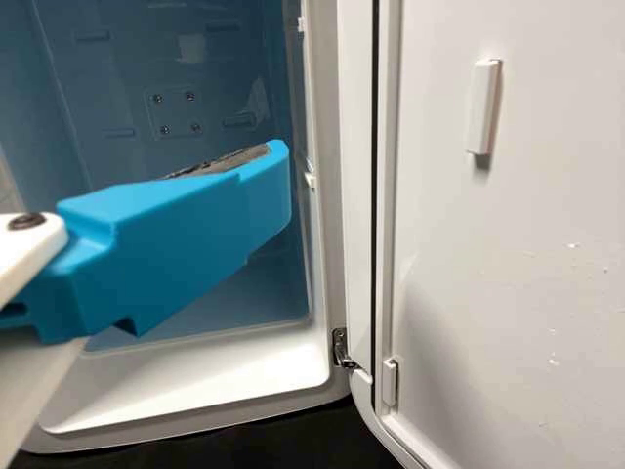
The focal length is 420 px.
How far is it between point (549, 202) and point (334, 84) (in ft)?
0.414

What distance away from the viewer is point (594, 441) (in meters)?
0.168

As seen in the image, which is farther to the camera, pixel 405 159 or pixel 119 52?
pixel 119 52

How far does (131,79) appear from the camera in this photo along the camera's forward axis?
39.5 centimetres

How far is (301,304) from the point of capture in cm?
40.0

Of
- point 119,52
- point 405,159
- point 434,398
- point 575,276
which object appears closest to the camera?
point 575,276

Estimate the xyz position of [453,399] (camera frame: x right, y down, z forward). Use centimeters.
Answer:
(7.8, 8.8, 23.1)

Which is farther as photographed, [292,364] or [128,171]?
[128,171]

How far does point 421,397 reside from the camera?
0.837ft

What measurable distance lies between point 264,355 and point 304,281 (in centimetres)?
7.5

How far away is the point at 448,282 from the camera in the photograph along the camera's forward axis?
20.8cm

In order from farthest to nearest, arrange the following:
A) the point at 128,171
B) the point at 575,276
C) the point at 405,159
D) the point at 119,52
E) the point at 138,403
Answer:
the point at 128,171, the point at 119,52, the point at 138,403, the point at 405,159, the point at 575,276

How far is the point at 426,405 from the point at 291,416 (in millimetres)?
125

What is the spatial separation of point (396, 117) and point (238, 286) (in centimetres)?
27.6

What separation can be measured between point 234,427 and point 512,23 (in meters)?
0.316

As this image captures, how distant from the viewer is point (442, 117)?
0.182 meters

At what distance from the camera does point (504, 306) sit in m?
0.184

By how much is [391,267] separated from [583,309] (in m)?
0.100

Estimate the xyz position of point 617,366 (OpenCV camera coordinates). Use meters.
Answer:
(0.109, 0.046, 0.151)

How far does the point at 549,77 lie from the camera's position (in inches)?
5.60

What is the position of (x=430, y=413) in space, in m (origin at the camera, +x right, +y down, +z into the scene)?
(0.072, 0.105, 0.252)

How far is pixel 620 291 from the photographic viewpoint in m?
0.143
